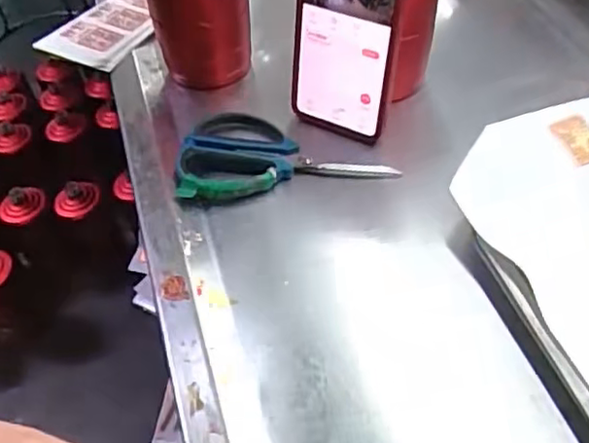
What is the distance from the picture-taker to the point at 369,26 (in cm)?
45.8

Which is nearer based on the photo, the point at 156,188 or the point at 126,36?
the point at 156,188

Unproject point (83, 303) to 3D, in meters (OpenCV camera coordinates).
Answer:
(-0.388, 0.150, 1.201)

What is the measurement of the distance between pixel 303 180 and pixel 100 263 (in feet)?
2.610

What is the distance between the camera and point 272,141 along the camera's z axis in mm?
500

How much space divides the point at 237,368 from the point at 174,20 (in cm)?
28.8

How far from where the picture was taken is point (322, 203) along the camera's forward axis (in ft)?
1.606

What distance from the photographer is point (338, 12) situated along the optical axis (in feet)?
1.529

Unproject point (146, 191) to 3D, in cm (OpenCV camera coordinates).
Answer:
(-11.0, -2.3, 48.6)

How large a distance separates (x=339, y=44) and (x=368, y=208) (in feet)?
0.412

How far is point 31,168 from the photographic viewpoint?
118.6 centimetres

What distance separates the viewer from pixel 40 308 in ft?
3.942

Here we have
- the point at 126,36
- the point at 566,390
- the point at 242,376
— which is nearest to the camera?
the point at 566,390

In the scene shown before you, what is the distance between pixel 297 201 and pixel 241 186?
0.045 meters

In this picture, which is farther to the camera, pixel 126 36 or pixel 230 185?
pixel 126 36

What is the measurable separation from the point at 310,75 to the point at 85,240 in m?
0.790

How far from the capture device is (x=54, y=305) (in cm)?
120.2

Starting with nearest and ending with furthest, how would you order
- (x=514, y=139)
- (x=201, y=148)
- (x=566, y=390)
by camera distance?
1. (x=566, y=390)
2. (x=514, y=139)
3. (x=201, y=148)

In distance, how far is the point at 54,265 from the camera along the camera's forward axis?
1192mm

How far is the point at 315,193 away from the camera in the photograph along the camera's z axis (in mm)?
486

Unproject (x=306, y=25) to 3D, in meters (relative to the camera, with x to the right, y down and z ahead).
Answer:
(0.010, -0.149, 0.489)

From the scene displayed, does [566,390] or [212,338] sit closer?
[566,390]

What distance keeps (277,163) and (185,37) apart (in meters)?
0.144
